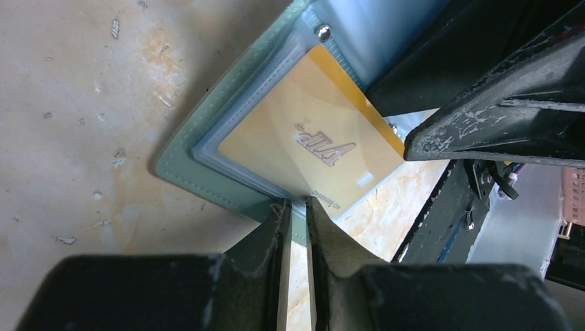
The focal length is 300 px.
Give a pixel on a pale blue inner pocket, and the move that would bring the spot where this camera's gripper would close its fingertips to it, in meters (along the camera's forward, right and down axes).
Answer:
(373, 28), offset (-0.018, 0.034, -0.080)

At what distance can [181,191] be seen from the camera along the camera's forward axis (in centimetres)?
11.9

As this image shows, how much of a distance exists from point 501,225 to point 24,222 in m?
0.49

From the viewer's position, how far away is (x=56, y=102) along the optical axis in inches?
3.57

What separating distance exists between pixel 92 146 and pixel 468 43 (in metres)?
0.15

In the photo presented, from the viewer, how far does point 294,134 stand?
0.434 feet

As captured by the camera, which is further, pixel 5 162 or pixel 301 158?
pixel 301 158

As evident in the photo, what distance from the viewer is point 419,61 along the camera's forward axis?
0.13 metres

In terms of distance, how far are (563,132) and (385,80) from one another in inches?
2.94

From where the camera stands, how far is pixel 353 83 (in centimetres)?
13.3

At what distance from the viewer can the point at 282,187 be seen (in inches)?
5.60

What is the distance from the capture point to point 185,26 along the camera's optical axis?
0.11 m

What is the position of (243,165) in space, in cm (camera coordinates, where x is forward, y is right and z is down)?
(12.9, -2.3, 0.0)

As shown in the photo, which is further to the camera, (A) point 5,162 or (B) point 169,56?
(B) point 169,56

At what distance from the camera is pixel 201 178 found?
0.12 metres

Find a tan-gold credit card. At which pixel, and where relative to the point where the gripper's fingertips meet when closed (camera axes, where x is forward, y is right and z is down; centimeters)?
(310,141), offset (-1.3, 0.6, -3.0)

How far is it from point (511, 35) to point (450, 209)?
0.20 metres

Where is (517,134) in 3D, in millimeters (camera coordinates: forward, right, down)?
(118, 88, -13)

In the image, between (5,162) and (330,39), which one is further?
(330,39)
